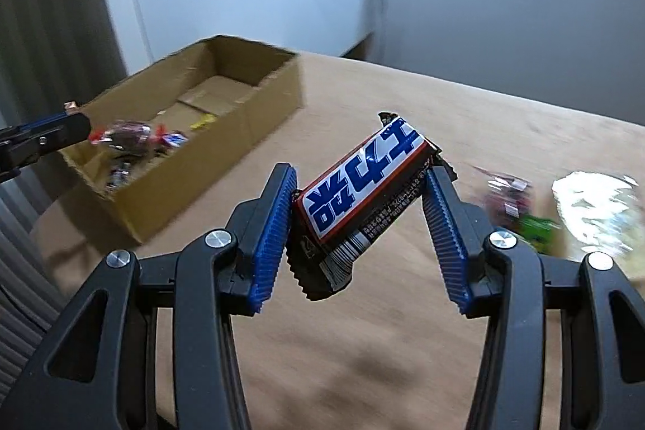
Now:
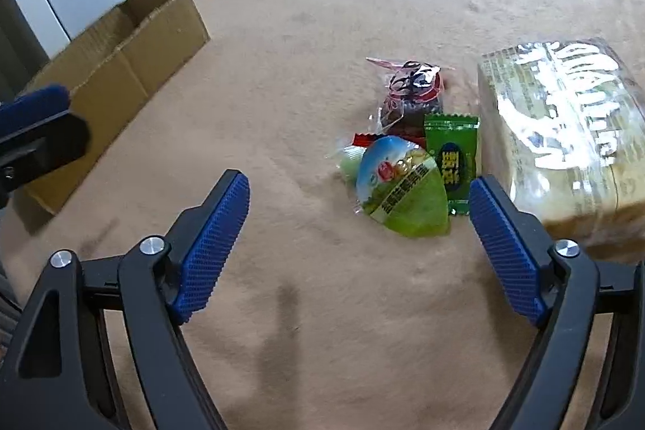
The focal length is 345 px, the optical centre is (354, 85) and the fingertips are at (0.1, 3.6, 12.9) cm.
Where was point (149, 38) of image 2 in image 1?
[266, 96]
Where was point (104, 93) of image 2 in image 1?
[217, 138]
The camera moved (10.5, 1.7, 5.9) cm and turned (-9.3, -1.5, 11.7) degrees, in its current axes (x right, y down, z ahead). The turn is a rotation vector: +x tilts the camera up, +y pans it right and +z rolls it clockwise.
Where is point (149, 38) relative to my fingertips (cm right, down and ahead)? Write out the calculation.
In image 1: (266, 96)
Lens distortion: too large to triangulate
Depth ≈ 27.2 cm
Right of the camera ≈ -18.7 cm
Down from the camera ≈ -4.3 cm
Offset = (right, down, depth) - fingertips = (-18.7, -4.3, 27.2) - (0.1, 3.6, 12.9) = (-18.8, -7.9, 14.3) cm
Between the fingers? no
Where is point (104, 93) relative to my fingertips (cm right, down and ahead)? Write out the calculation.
In image 1: (217, 138)
Lens distortion: too large to triangulate
Depth ≈ 23.5 cm
Right of the camera ≈ -21.1 cm
Down from the camera ≈ 0.7 cm
Offset = (right, down, depth) - fingertips = (-21.1, 0.7, 23.5) - (0.1, 3.6, 12.9) = (-21.2, -2.9, 10.6) cm
Between the fingers? no
